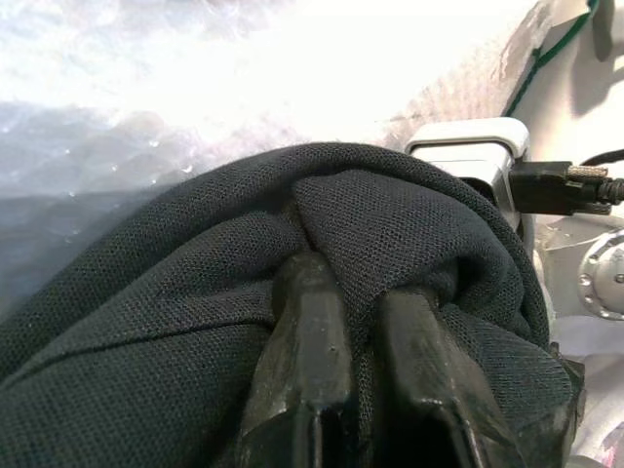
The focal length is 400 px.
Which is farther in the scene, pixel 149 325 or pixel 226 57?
pixel 226 57

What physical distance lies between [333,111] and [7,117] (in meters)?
0.090

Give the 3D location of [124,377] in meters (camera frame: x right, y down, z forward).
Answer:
(-0.033, 0.025, 0.067)

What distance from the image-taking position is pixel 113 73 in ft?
0.267

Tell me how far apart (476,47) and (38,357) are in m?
0.205

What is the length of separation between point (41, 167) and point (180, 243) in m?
0.031

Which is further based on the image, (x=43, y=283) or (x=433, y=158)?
(x=433, y=158)

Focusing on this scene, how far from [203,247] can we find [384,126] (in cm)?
10.2

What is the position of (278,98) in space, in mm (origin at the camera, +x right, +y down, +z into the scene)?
(-11, -39, 115)

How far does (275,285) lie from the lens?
87mm

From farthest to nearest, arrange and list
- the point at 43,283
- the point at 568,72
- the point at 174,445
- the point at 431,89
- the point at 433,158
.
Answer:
the point at 568,72
the point at 431,89
the point at 433,158
the point at 43,283
the point at 174,445

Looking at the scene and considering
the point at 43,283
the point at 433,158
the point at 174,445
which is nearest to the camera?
the point at 174,445

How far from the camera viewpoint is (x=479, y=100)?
0.226 m

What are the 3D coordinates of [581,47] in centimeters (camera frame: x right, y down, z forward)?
(23.4, -16.4, 34.6)

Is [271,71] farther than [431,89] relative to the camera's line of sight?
No

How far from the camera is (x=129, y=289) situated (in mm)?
78

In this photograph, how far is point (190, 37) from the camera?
0.292 feet

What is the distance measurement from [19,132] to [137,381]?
52 mm

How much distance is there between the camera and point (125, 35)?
0.261ft

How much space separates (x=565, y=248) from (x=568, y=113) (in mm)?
228

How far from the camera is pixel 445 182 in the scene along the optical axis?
9.8cm

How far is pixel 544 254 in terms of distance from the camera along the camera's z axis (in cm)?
20.6

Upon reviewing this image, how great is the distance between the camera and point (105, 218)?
3.73 inches
